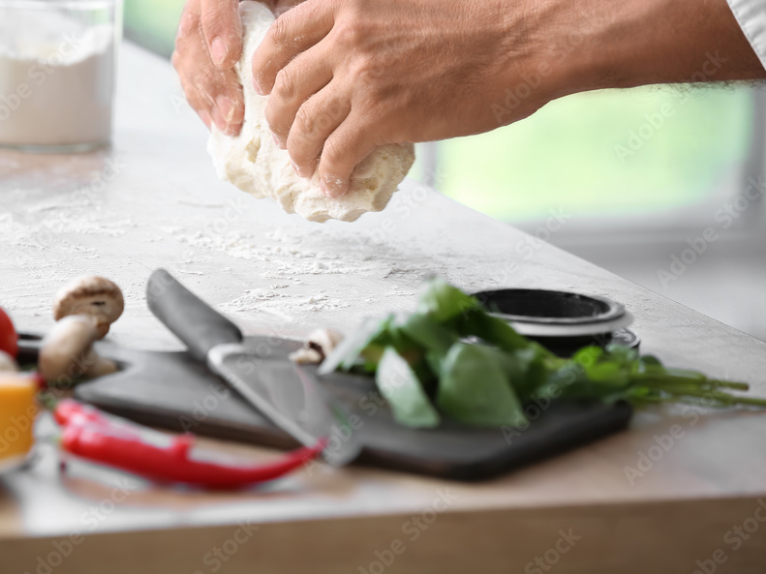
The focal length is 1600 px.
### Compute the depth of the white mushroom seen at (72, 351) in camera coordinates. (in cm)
80.0 cm

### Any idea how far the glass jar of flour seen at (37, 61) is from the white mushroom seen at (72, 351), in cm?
62.1 cm

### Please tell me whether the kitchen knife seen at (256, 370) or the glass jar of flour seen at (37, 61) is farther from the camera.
the glass jar of flour

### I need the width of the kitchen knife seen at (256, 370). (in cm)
3.1 cm

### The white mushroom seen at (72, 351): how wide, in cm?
4.0 cm

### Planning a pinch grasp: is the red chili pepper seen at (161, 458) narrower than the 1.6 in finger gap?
yes

